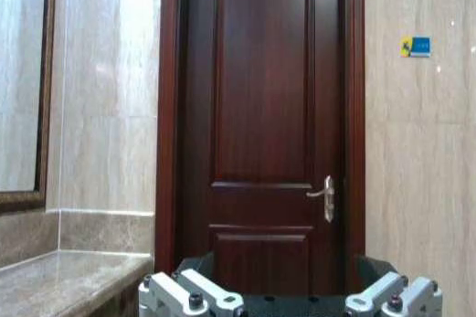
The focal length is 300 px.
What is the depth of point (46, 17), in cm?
105.7
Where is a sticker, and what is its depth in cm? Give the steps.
Position in the image: (415, 46)
Endpoints: (401, 47), (430, 47)
Size in pixels = 430 - 401 = 29 px
True size ≈ 12.2 cm
Distance = focal length · true size / size in pixels = 300 · 12.2 / 29 = 126.2 cm
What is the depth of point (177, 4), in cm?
117.0
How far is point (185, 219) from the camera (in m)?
1.231
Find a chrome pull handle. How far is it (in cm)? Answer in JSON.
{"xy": [327, 192], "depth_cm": 124.4}
